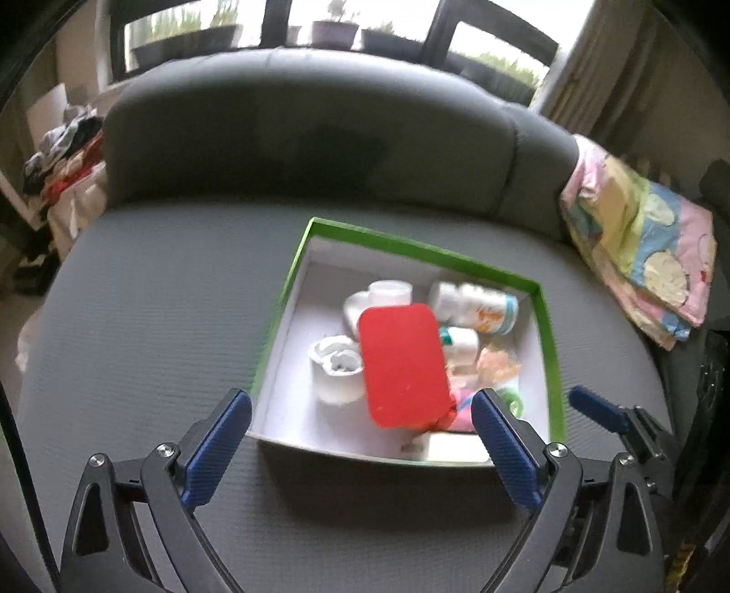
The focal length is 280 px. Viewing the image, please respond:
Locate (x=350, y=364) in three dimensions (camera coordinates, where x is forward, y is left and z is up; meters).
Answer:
(0.223, 0.009, -0.042)

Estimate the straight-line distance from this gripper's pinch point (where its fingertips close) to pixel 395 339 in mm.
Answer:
88

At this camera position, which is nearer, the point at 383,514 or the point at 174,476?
the point at 174,476

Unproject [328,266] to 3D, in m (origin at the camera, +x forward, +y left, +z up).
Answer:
(0.318, 0.039, 0.052)

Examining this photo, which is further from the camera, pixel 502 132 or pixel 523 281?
pixel 502 132

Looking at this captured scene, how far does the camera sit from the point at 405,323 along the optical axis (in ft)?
0.722

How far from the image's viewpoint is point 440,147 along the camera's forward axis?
0.397 meters

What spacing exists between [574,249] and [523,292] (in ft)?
1.256

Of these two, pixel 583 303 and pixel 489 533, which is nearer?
pixel 489 533

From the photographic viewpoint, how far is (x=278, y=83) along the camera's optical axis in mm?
299

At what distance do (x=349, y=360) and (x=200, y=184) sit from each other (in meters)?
0.389

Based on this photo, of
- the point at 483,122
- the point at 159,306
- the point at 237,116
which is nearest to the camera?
the point at 159,306

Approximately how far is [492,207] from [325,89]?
0.369 metres

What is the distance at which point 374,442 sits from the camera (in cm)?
23.2

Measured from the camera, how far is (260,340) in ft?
0.861

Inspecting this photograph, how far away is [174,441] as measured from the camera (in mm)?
191

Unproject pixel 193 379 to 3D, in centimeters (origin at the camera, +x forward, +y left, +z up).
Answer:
(22.5, 15.9, -6.4)

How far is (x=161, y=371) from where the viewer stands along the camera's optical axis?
0.219 m

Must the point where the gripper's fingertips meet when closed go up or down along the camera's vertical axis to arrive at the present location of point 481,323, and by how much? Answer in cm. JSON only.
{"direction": "up", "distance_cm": 2.3}

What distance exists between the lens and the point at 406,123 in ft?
1.203

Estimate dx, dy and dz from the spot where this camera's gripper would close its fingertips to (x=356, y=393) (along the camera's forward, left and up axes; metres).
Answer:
(0.097, 0.005, -0.033)

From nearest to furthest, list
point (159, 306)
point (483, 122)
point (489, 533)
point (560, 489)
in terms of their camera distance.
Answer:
point (560, 489)
point (489, 533)
point (159, 306)
point (483, 122)

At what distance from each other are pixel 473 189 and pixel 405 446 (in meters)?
0.442

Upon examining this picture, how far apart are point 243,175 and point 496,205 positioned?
460 millimetres

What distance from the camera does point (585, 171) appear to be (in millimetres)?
395

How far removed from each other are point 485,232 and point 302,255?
1.090 feet

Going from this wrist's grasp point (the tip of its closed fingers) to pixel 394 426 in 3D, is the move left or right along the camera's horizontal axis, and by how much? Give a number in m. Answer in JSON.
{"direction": "right", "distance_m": 0.024}
